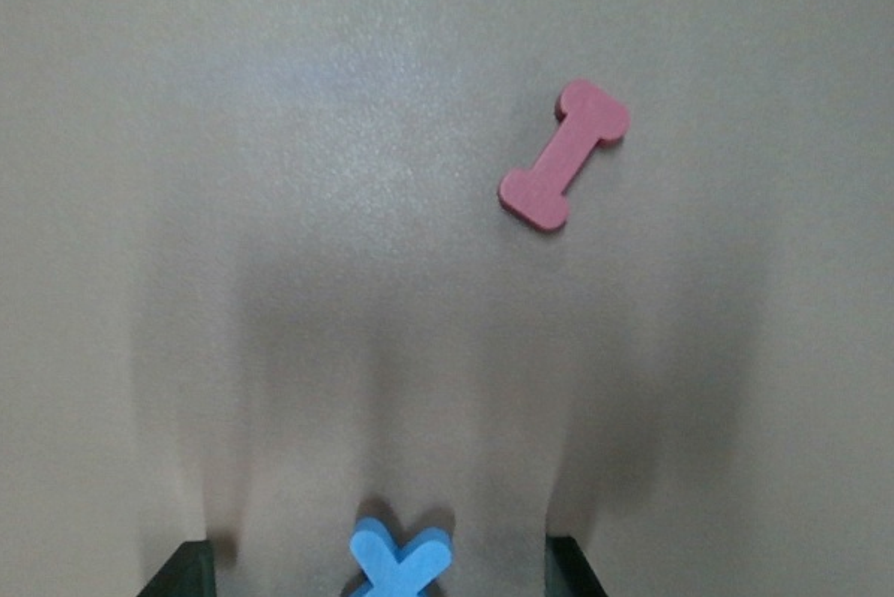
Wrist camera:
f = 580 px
What is the lateral distance, with direction, from the gripper tips to the pink I-shaped letter at (564,153)? Answer in a sentence.
Answer:
Seen from the wrist camera, the pink I-shaped letter at (564,153) is offset from the fingertips by 4.3 centimeters right.
At what distance from the camera does the pink I-shaped letter at (564,153) appear? Answer in a sentence.
Answer:
In this image, the depth of the pink I-shaped letter at (564,153) is roughly 13.0 centimeters.
Teleop check: in the wrist view, should I jog up or down to line up with the pink I-shaped letter at (564,153), and how far? Answer in a sentence.
Answer:
The vertical component of the pink I-shaped letter at (564,153)'s offset from the gripper axis, in the wrist image, is 10.4 centimeters up.
